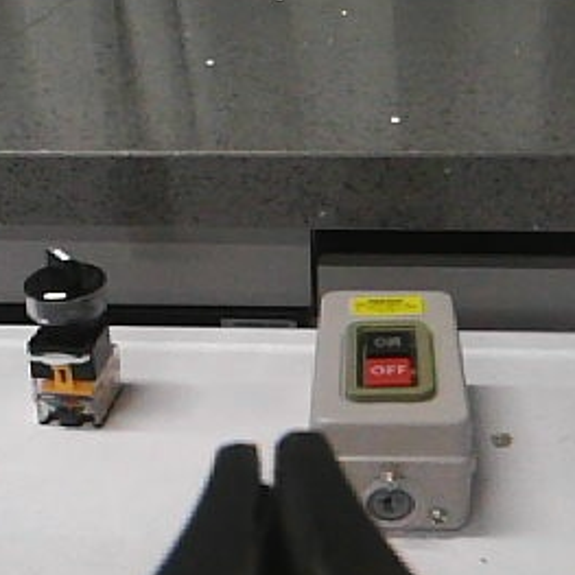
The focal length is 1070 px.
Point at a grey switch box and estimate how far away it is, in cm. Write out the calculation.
Pixel: (392, 416)
Opposite edges: (311, 411), (468, 411)
Apparent size = 468 - 311 = 157 px
Real size: about 5.6 cm
Distance = focal length * real size / apparent size = 1070 * 5.6 / 157 = 38.2 cm
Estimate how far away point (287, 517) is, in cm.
9.3
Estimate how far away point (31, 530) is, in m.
0.407
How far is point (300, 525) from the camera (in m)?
0.091
